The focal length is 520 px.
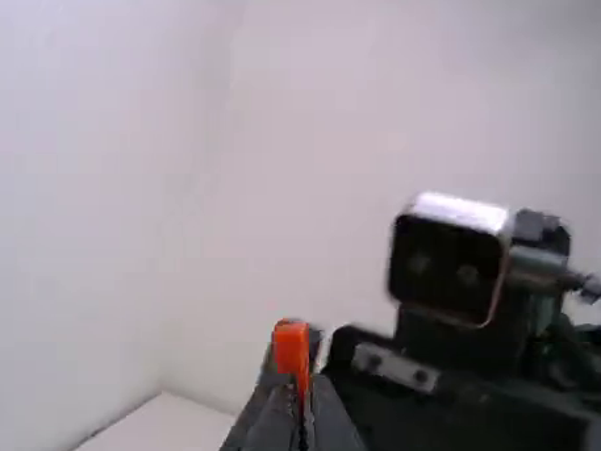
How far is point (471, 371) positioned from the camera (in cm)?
20.2

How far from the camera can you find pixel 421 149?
2.998 feet

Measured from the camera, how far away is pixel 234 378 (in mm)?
1006

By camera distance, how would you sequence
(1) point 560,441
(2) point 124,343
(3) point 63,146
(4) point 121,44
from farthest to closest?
1. (2) point 124,343
2. (4) point 121,44
3. (3) point 63,146
4. (1) point 560,441

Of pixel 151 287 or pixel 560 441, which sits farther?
pixel 151 287

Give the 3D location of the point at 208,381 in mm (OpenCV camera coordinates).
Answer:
(-182, 310, 1018)

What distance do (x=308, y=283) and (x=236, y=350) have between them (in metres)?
0.20

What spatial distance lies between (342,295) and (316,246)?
102 mm

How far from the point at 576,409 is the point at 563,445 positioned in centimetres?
1.3

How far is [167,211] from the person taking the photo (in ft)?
2.94

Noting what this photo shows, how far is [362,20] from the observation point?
0.92 metres

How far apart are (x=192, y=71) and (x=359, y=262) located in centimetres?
44.7

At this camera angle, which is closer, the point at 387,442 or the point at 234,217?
the point at 387,442

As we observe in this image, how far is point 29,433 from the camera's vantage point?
0.68 metres

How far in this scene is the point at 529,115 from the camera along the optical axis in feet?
2.87

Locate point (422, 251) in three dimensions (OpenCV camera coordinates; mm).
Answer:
(45, 10, 188)

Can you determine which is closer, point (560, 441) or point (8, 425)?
point (560, 441)

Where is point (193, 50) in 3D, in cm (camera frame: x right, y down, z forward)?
(-17.9, -29.5, 85.9)

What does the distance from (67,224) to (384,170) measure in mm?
535

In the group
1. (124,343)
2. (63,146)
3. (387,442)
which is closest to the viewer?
(387,442)

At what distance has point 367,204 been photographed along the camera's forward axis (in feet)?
3.08

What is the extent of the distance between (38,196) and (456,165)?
661 millimetres

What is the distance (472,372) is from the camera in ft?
0.66
